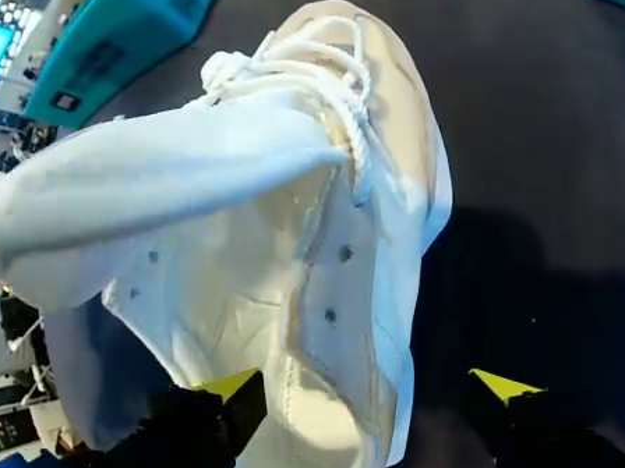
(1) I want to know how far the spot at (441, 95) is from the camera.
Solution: The depth is 6.1 inches.
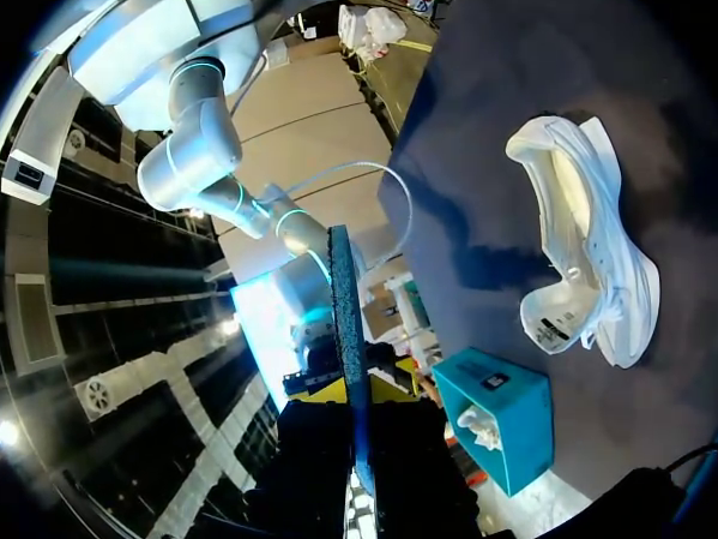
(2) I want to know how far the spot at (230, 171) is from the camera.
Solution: The depth is 13.9 inches.
